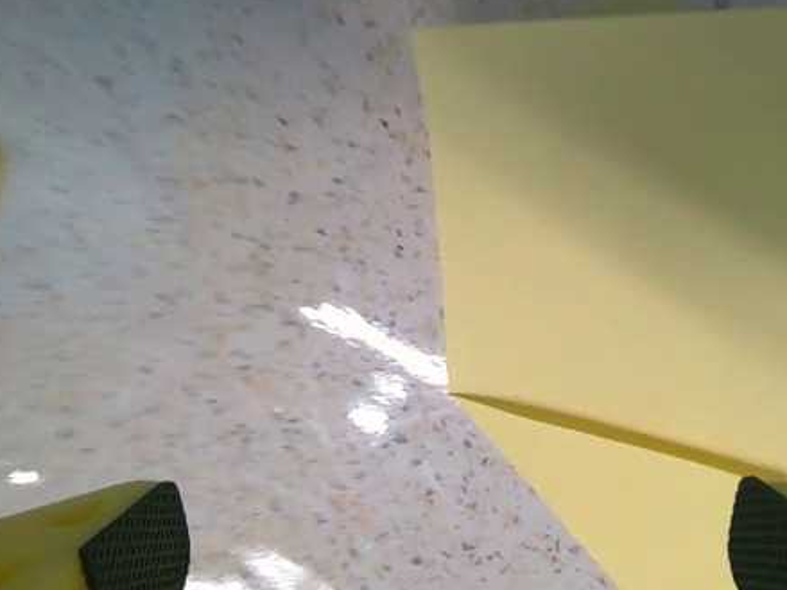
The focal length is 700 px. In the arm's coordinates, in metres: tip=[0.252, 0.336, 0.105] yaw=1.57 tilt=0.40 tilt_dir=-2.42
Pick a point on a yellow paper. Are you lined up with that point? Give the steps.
Yellow paper: at (648, 251)
Where the gripper would land: (556, 330)
Offset right in the image ≈ 0.022 m
Offset up in the image ≈ 0.023 m
Image right, in the arm's axes = (cos(yaw), sin(yaw)) = (cos(1.57), sin(1.57)) = (0.001, 1.000)
Image up, in the arm's axes = (-sin(yaw), cos(yaw)) = (-1.000, 0.001)
Move = offset right * image right + offset up * image up = 0.022 * (0.001, 1.000) + 0.023 * (-1.000, 0.001) = (-0.023, 0.022) m
Goal = tip + move = (0.252, 0.336) + (-0.023, 0.022) = (0.229, 0.358) m
Length of the move = sqrt((-0.023)^2 + 0.022^2) = 0.032 m
Lined up (within 0.02 m)? 0.032 >= 0.02, so no
